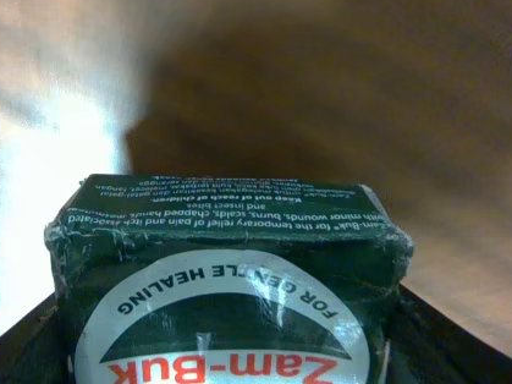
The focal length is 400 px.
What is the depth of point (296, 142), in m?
0.100
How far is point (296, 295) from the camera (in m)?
0.069
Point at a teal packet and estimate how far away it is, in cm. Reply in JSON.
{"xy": [229, 278], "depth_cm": 6.8}
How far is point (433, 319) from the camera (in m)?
0.068
